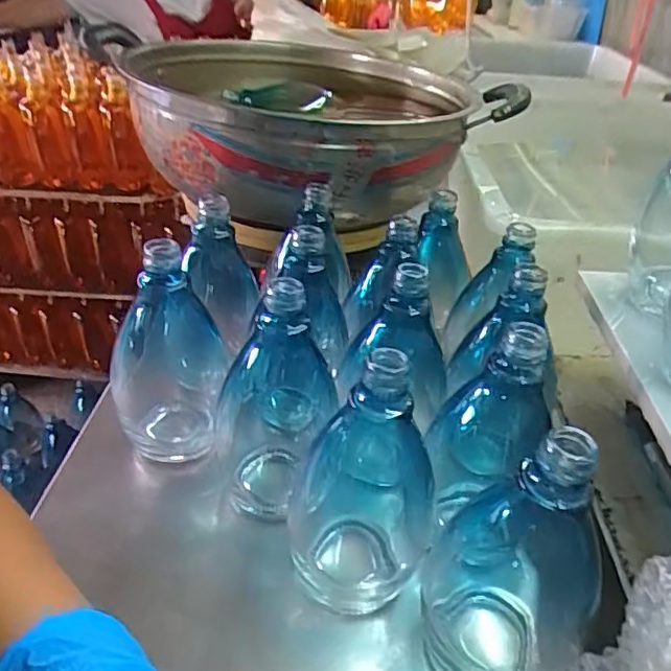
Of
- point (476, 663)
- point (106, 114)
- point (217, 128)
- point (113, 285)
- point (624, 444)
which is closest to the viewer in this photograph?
point (476, 663)

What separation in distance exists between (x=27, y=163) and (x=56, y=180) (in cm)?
7.3

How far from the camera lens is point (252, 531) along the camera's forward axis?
0.35m

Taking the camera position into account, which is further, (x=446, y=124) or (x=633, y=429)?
(x=446, y=124)

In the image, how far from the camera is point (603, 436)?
37.7 cm

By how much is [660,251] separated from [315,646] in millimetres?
318

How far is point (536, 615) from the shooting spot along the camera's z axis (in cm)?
32.3

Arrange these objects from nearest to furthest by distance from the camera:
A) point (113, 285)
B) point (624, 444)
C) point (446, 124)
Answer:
1. point (624, 444)
2. point (446, 124)
3. point (113, 285)

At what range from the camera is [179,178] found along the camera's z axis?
52.1 centimetres

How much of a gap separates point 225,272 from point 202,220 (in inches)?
1.72

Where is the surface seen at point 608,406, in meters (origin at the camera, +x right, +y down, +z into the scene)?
(0.183, 0.047, 0.397)

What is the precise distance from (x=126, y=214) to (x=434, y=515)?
3.214 ft

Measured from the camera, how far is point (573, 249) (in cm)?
45.7

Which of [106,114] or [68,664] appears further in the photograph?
[106,114]

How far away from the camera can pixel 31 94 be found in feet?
3.75

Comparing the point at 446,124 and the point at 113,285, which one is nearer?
the point at 446,124

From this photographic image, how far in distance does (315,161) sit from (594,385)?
268 mm

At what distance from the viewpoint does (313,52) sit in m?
0.74

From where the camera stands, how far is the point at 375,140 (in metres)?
0.47

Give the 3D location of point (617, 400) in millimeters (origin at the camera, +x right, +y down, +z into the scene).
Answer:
(188, 44, 397)

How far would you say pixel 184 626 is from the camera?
1.006 ft

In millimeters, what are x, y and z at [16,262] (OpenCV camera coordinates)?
(-686, -156, 1277)

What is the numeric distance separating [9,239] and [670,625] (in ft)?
4.47
